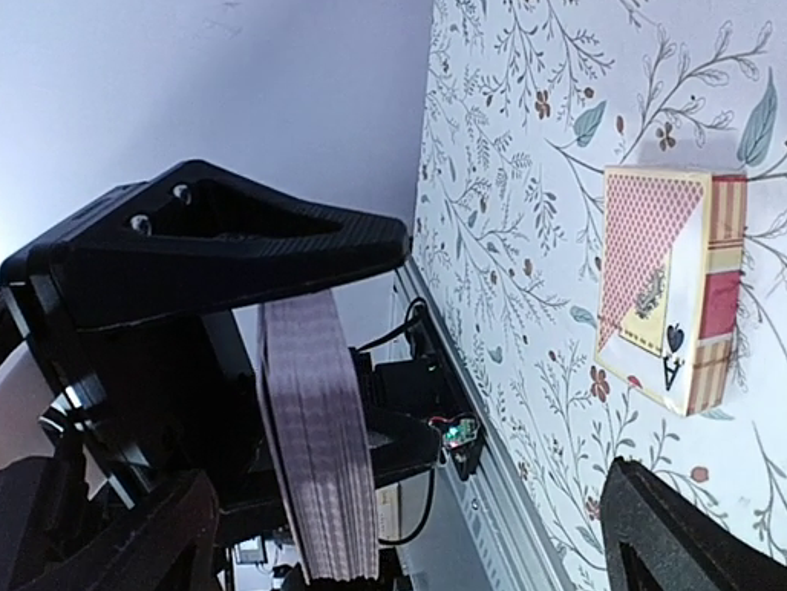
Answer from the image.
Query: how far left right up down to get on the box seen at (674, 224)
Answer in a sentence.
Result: In the wrist camera view, aligning the jaws with the box seen at (674, 224) takes a move of 9.9 cm right and 1.7 cm up.
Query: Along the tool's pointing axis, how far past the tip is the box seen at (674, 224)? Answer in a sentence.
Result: The axial distance from the jaws to the box seen at (674, 224) is 9.4 cm.
